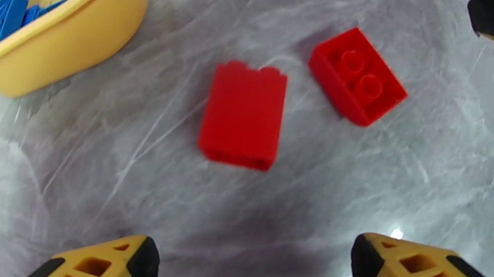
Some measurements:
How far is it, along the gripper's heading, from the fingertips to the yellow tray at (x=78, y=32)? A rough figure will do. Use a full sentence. The fingertips would draw level with the yellow tray at (x=78, y=32) after a forward move of 6 cm.
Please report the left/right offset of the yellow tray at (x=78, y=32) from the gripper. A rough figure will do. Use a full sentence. Measured left/right from the fingertips, the yellow tray at (x=78, y=32) sits 9 cm left.
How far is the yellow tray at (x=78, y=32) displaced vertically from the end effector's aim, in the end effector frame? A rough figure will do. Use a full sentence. The up/down move of the end effector in its own frame that lines it up with the yellow tray at (x=78, y=32) is 7 cm up.
